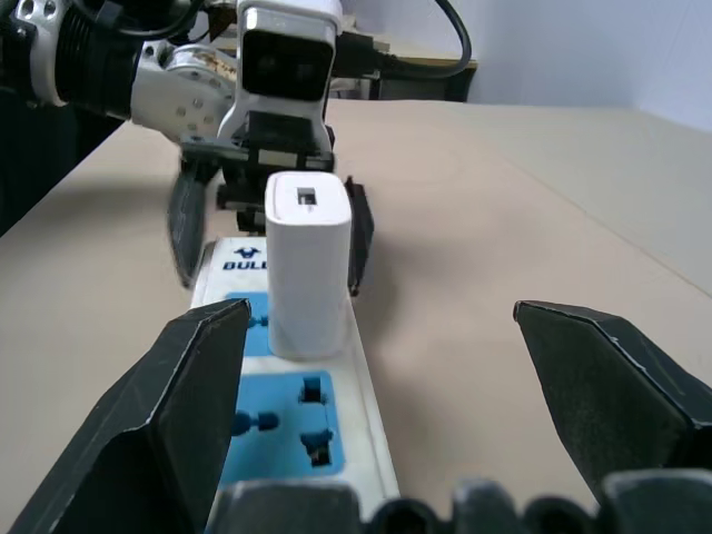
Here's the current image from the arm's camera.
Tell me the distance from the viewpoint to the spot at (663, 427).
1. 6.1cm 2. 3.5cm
1.

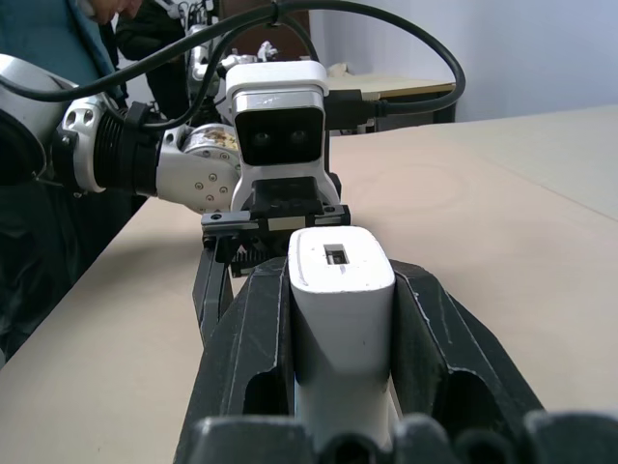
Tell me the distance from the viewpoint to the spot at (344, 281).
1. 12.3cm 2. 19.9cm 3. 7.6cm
3.

